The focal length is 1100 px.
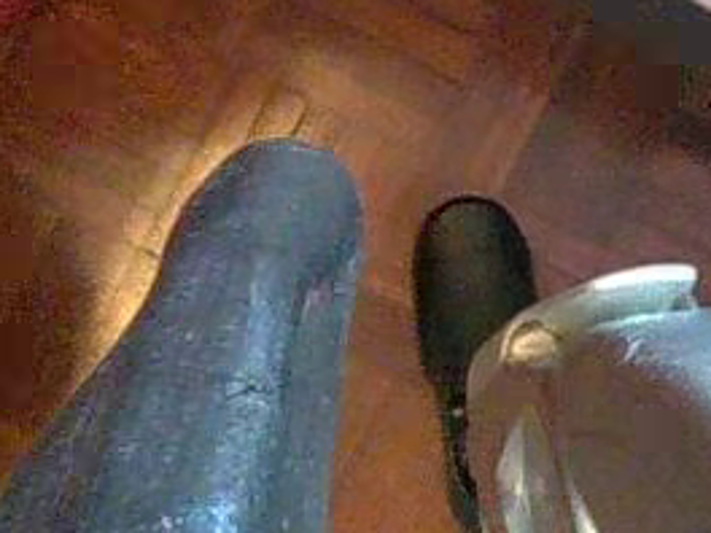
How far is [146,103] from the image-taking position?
66.4 cm

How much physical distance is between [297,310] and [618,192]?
594 millimetres

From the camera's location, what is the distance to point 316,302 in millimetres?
82

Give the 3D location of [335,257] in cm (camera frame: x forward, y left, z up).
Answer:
(9.0, 0.1, 0.1)

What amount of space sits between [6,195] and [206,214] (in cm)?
61.8

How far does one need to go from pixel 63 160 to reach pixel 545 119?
11.59 inches

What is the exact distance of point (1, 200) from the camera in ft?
2.211

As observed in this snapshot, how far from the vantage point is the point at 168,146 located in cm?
66.4

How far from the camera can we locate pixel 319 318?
0.271ft

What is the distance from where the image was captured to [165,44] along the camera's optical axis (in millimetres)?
658

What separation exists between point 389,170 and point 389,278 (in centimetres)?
6.6

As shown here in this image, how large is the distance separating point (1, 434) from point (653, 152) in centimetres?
42.8

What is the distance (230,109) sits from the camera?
659mm

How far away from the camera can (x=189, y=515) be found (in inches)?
2.36

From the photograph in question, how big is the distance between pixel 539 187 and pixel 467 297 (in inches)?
3.48

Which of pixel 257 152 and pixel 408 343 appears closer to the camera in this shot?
pixel 257 152

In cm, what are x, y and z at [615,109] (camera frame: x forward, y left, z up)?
(64.1, -16.0, 9.6)

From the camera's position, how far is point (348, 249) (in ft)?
0.313

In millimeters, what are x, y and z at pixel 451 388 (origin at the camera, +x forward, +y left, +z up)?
(617, -55, -69)
